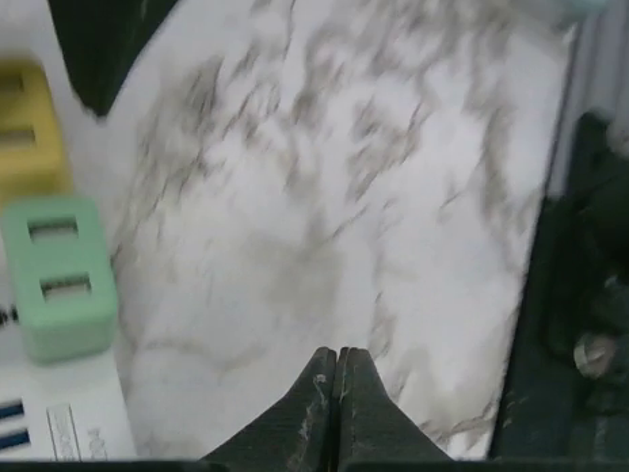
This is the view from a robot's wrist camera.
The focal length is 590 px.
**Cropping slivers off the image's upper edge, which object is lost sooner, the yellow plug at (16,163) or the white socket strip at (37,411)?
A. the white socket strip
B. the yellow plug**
B

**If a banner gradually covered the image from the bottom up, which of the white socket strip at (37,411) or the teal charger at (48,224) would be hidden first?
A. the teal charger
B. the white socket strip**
B

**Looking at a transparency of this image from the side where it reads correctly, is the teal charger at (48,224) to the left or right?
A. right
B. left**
B

